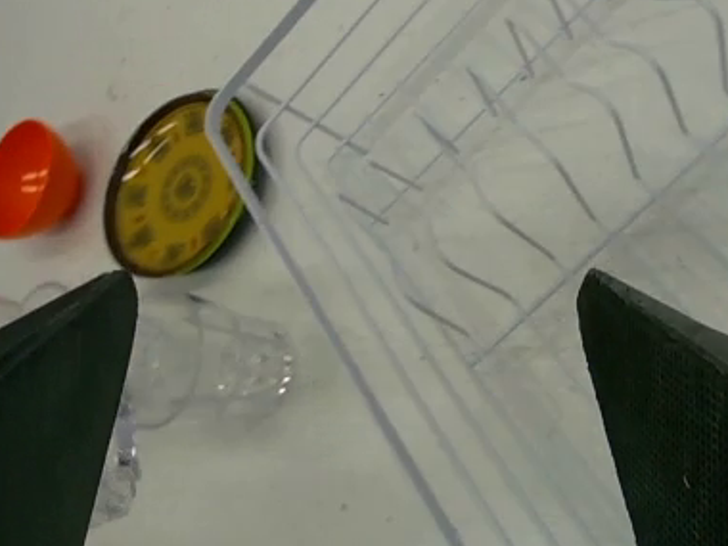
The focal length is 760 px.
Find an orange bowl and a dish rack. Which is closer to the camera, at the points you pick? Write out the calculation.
Orange bowl: pixel (33, 181), depth ~ 70.2 cm
Dish rack: pixel (554, 71), depth ~ 44.5 cm
Compare the depths: 44.5 < 70.2
Closer to the camera: dish rack
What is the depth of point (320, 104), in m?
0.551
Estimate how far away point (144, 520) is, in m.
0.534
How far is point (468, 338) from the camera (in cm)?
42.6
